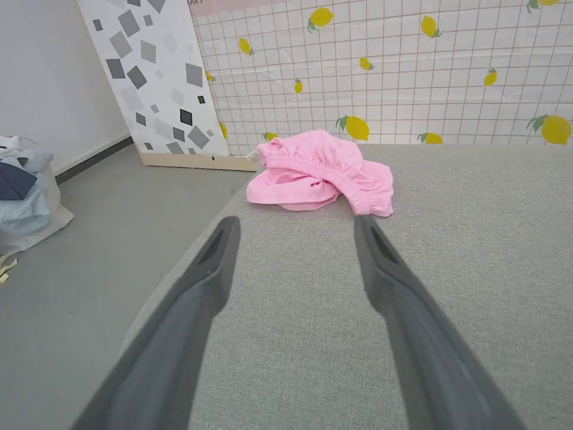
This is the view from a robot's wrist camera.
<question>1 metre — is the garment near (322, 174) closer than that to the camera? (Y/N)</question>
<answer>Y</answer>
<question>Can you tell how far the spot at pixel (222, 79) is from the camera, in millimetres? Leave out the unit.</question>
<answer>1110</answer>
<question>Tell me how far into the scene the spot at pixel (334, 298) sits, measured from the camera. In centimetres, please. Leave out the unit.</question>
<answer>29.0</answer>
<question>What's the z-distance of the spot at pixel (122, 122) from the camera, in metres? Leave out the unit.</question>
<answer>1.872</answer>
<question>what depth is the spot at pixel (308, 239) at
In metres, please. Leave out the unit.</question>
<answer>0.359</answer>
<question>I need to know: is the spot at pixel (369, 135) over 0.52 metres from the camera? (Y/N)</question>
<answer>Y</answer>
